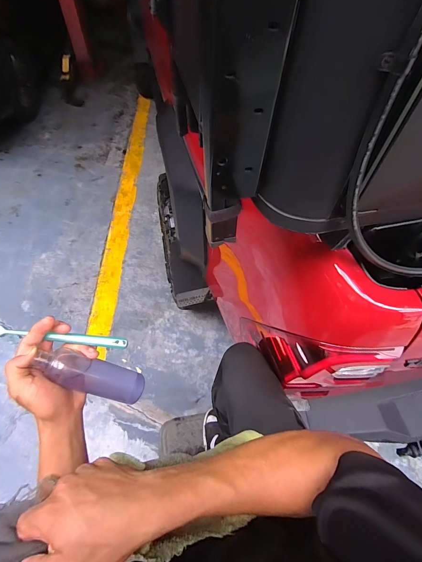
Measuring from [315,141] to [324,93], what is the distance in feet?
0.165

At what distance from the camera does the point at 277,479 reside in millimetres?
282

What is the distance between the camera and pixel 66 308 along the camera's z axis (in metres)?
1.988

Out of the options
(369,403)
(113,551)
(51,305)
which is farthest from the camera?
(51,305)

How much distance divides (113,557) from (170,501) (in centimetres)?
5.9

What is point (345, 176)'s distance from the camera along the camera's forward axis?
0.376 m

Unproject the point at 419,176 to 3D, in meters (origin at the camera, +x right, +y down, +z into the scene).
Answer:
(0.275, -0.138, 0.387)

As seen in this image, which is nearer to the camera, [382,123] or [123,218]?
[382,123]

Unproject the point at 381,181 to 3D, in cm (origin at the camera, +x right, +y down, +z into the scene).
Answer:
(22.3, -13.0, 38.4)

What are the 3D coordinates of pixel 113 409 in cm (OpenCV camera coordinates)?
(-57.8, 75.4, 164.9)

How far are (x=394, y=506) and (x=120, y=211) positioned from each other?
2567 mm

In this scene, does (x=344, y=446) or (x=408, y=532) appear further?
(x=344, y=446)

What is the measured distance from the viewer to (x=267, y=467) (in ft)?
0.946

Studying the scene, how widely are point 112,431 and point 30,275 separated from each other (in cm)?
134.7

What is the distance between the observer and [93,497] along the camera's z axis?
0.816 feet

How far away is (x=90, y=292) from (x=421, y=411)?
6.506ft

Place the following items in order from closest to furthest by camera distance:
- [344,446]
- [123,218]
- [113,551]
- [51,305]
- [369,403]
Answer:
[113,551]
[344,446]
[369,403]
[51,305]
[123,218]

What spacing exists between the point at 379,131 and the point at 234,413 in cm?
58.0

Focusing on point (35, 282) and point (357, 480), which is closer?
point (357, 480)

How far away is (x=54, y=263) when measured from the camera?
2206mm

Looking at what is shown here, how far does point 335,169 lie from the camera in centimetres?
36.5

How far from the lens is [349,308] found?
530 mm

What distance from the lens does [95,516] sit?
0.778ft
